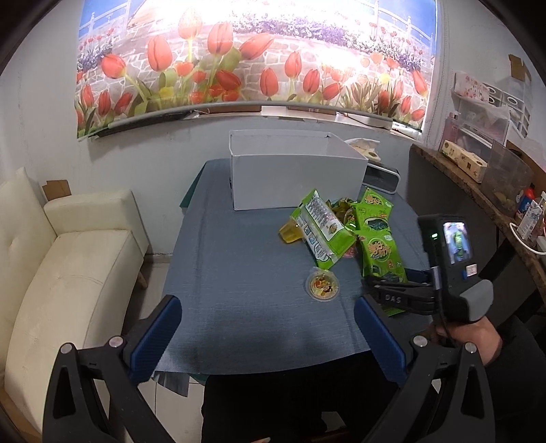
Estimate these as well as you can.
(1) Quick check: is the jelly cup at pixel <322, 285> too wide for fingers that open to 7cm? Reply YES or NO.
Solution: NO.
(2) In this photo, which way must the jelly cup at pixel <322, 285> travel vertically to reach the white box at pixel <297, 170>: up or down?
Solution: Up.
